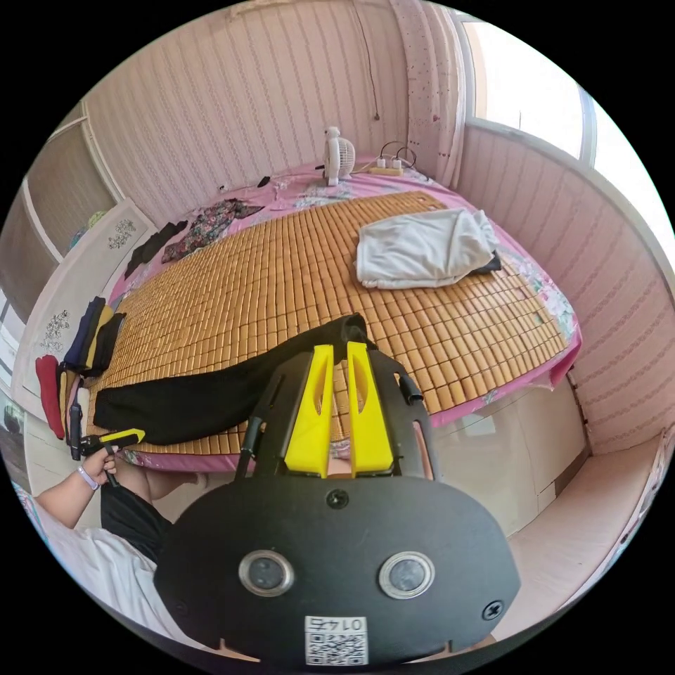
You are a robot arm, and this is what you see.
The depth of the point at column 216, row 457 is 315 millimetres.
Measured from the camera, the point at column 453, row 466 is 635 millimetres away.
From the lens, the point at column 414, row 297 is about 414 millimetres away.
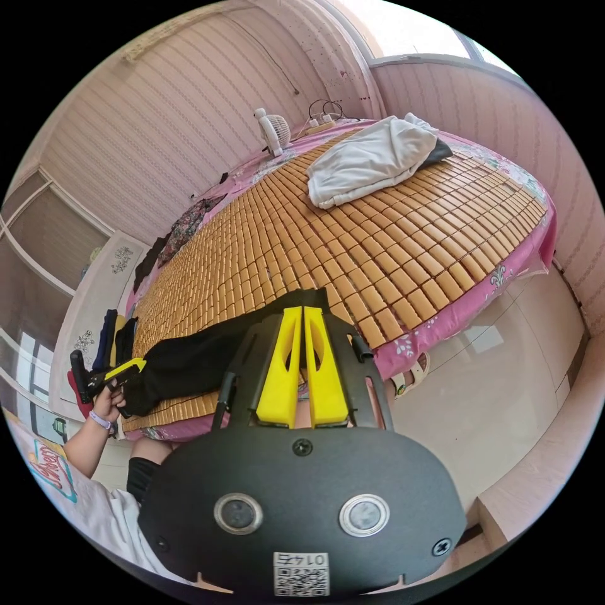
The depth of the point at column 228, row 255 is 477 millimetres.
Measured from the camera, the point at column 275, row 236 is 400 millimetres away.
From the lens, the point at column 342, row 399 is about 62 millimetres away.
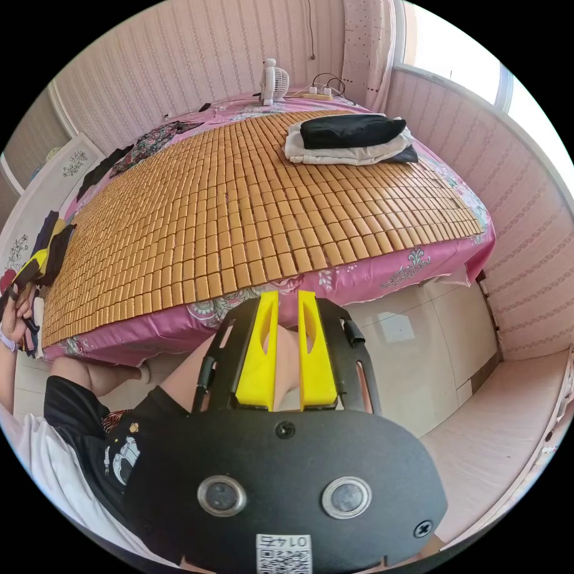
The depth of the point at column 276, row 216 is 311 millimetres.
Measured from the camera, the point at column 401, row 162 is 366 millimetres away.
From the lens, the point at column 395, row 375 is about 633 millimetres away.
